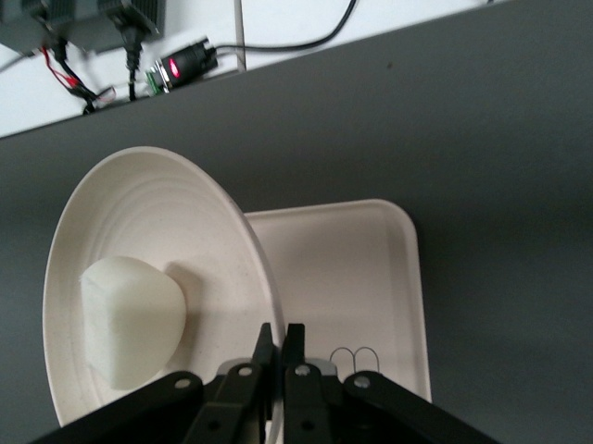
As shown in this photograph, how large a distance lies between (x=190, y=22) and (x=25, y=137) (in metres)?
0.270

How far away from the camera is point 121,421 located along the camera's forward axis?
95 millimetres

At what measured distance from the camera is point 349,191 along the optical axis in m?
0.321

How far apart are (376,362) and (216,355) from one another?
0.150 meters

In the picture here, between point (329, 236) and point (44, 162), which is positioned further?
point (44, 162)

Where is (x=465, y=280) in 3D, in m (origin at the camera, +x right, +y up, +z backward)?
(0.132, -0.046, -0.284)

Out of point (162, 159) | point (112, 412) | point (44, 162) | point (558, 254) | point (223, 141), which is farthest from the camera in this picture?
point (44, 162)

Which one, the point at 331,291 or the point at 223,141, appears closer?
the point at 331,291

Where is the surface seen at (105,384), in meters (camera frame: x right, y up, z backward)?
(-0.127, -0.106, -0.233)

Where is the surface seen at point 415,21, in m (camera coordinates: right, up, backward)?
(0.106, 0.184, -0.324)

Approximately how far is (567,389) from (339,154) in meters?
0.251

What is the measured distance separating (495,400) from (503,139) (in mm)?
203

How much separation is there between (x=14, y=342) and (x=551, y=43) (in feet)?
2.095

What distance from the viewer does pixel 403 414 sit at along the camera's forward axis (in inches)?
3.76

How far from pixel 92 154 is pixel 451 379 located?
0.447 meters

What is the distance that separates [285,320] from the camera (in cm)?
32.6

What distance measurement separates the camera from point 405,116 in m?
0.313

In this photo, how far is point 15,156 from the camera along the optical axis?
47.1 cm

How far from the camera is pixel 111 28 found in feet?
1.341

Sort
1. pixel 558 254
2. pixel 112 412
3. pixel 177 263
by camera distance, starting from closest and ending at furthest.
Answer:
pixel 112 412 → pixel 177 263 → pixel 558 254

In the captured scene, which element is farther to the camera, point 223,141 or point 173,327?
point 223,141

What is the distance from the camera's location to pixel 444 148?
0.300m

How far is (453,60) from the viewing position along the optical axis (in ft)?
1.000
